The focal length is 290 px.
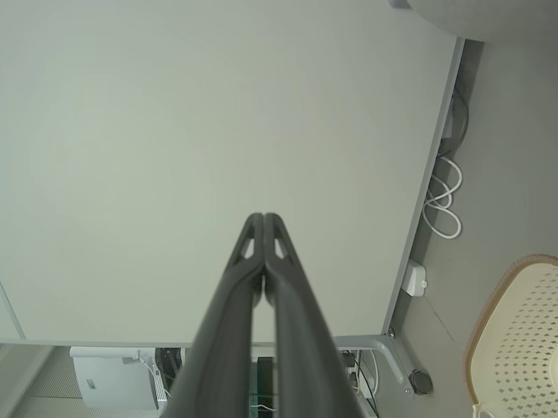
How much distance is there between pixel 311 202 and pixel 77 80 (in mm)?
581

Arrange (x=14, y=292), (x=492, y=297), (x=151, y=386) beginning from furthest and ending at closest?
(x=151, y=386), (x=14, y=292), (x=492, y=297)

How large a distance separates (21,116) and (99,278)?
446mm

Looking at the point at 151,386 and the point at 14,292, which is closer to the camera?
the point at 14,292

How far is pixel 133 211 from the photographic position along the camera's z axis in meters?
0.691

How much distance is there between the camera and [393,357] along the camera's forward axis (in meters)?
0.885

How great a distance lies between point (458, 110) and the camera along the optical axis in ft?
2.281

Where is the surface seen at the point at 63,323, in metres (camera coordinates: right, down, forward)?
(-0.664, 0.353, 0.830)

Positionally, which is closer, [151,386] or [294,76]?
[294,76]

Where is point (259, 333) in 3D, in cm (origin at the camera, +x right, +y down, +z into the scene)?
(-6.3, 39.6, 90.4)

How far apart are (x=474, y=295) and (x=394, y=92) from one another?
0.494m

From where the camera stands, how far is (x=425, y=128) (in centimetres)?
66.5

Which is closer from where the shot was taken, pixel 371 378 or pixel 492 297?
pixel 492 297

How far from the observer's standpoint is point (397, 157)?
0.689m

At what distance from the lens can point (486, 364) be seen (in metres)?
0.462

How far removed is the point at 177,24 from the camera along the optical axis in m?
0.531

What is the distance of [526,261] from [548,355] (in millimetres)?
230

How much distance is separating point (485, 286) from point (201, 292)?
0.704m

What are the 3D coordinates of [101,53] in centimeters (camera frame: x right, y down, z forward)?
(-35.5, -31.1, 53.9)

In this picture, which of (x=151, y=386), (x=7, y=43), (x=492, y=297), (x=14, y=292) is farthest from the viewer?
(x=151, y=386)

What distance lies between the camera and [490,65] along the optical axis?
0.602 meters

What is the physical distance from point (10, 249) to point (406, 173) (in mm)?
1047

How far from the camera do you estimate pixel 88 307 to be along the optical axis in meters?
0.810
